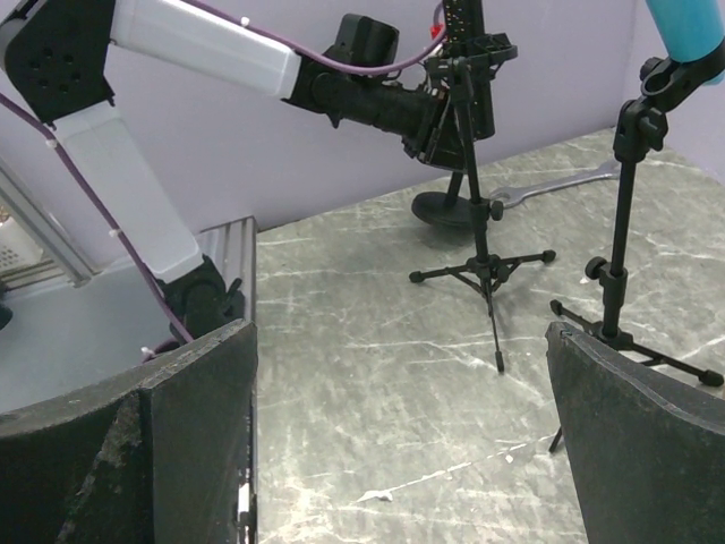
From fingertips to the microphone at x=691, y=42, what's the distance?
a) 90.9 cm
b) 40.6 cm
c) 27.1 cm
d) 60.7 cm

c) 27.1 cm

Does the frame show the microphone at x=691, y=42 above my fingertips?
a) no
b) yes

b) yes

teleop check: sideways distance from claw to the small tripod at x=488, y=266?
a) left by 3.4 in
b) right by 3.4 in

b) right by 3.4 in

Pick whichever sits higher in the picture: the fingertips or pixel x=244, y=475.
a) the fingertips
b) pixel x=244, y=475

a) the fingertips

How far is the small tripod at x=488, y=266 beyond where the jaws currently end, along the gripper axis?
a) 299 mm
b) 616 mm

a) 299 mm

